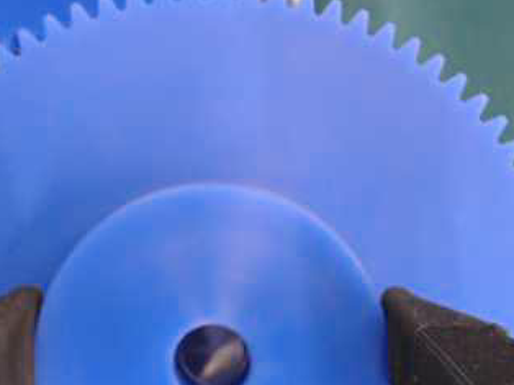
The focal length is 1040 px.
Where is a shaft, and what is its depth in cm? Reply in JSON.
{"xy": [211, 359], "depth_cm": 15.6}
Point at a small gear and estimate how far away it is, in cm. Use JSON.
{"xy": [226, 136], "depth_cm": 16.4}
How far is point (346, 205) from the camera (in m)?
0.17
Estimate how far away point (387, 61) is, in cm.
16.5
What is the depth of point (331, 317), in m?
0.16
